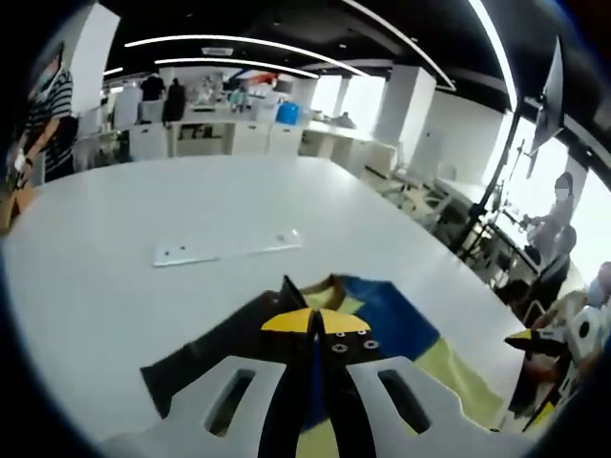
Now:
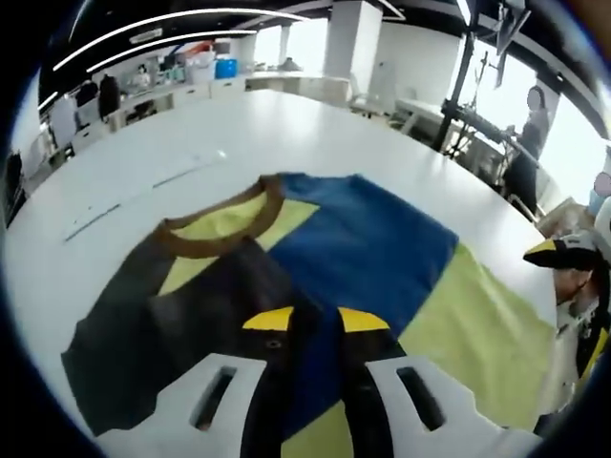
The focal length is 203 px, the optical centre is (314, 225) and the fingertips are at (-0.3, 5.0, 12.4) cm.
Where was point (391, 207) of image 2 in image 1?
[402, 307]
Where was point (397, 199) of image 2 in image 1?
[408, 303]
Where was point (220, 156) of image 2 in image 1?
[297, 243]
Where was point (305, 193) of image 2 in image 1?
[358, 292]
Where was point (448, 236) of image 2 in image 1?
[432, 332]
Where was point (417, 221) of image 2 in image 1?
[416, 320]
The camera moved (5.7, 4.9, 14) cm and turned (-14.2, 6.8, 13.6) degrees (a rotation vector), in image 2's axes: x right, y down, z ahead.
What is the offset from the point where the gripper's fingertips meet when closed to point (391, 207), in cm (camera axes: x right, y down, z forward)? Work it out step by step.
In image 1: (402, 307)
Lens distortion: too large to triangulate
Estimated depth: about 20.0 cm
Right of the camera: about 8.1 cm
Down from the camera: about -1.8 cm
Offset = (right, down, depth) - fingertips = (8.1, -1.8, 20.0) - (-0.3, 5.0, 12.4) = (8.4, -6.8, 7.6) cm
Between the fingers? no
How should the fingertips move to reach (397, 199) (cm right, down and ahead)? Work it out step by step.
In image 1: (408, 303)
Lens distortion: too large to triangulate
Estimated depth: about 20.7 cm
Right of the camera: about 9.1 cm
Down from the camera: about -2.8 cm
Offset = (right, down, depth) - fingertips = (9.1, -2.8, 20.7) - (-0.3, 5.0, 12.4) = (9.4, -7.8, 8.3) cm
Between the fingers? no
